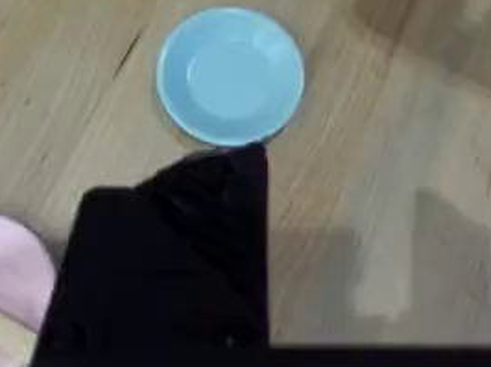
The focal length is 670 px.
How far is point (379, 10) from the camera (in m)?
0.40
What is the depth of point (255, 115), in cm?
36.2
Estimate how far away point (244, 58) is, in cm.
37.3
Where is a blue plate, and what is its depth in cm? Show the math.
Position in the image: (231, 61)
Opposite edges: (157, 77), (303, 77)
Size in the image = 303 - 157 = 146 px
Actual size ≈ 7.8 cm
Depth = focal length * actual size / size in the image = 670 * 7.8 / 146 = 35.8 cm
